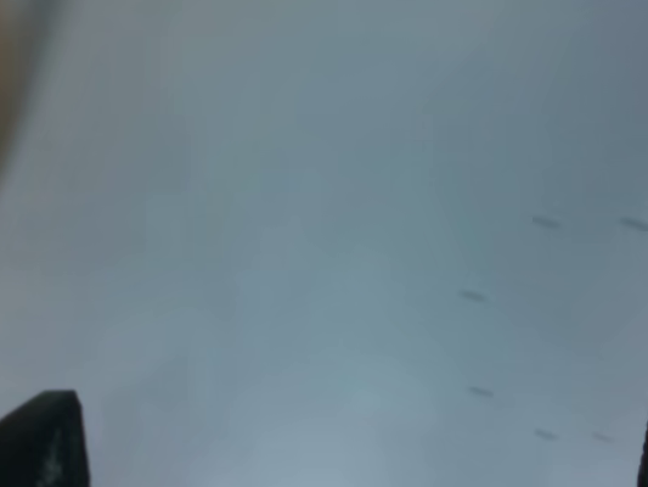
- Could you estimate how far the point at (247, 38) is from the camera?
- It's about 234 mm away.
- I need to know if the point at (322, 469) is closer than 120 mm to the camera. True or false?
- false
- How far does the camera sit from the point at (366, 373)?
- I'd estimate 247 mm.
- Say whether the point at (182, 308) is located less than 600 mm from the camera that shot this. True or false?
- true
- For this image, determine the depth of the point at (377, 20).
- The depth is 228 mm.
- Depth estimate for the point at (110, 421), please.
- Somewhere near 262 mm.
